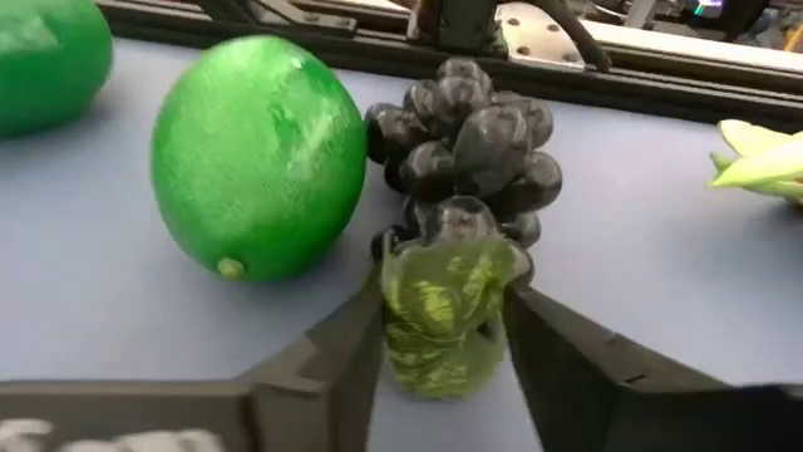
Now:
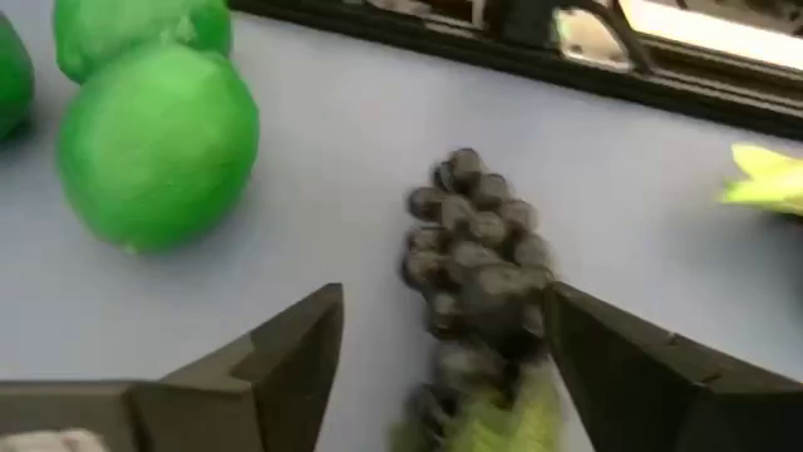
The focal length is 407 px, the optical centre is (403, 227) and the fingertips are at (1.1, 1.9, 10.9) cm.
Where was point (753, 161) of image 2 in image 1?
[743, 137]
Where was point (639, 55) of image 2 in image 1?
[594, 53]
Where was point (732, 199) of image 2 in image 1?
[722, 178]
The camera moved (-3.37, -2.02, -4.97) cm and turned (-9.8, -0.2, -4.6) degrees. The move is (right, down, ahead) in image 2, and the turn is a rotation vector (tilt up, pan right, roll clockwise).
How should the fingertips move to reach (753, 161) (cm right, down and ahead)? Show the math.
In image 1: (743, 137)
Lens distortion: small
Corrected for the turn = (743, 137) rotated by (9.8, 0.2, 4.6) degrees = (771, 90)
Parallax in y = 90 - 161 = -71 px
Pixels from centre = 90 - 227 = -137 px
Depth = (focal length × move down - pixels from centre × move ahead) / parallax = (407 × (-2.02) - (-137) × (-4.97)) / (-71) = (-822.14 - 680.89) / (-71) = -1503.03 / (-71) = 21.2 cm
Right of the camera ≈ 18.5 cm
Down from the camera ≈ -3.5 cm
From the fingertips = (right, down, depth) - fingertips = (18.5, -3.5, 21.2) - (1.1, 1.9, 10.9) = (17.4, -5.4, 10.3) cm
Is that point where the fingertips would close? no
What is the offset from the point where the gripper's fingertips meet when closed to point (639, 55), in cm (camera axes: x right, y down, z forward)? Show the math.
In image 1: (594, 53)
Lens distortion: small
Corrected for the turn = (594, 53) rotated by (9.8, 0.2, 4.6) degrees = (631, -19)
Parallax in y = -19 - 55 = -74 px
Pixels from centre = -19 - 227 = -246 px
Depth = (focal length × move down - pixels from centre × move ahead) / parallax = (407 × (-2.02) - (-246) × (-4.97)) / (-74) = (-822.14 - 1222.62) / (-74) = -2044.76 / (-74) = 27.6 cm
Right of the camera ≈ 16.2 cm
Down from the camera ≈ -11.8 cm
From the fingertips = (right, down, depth) - fingertips = (16.2, -11.8, 27.6) - (1.1, 1.9, 10.9) = (15.1, -13.7, 16.7) cm
Is that point where the fingertips would close? no
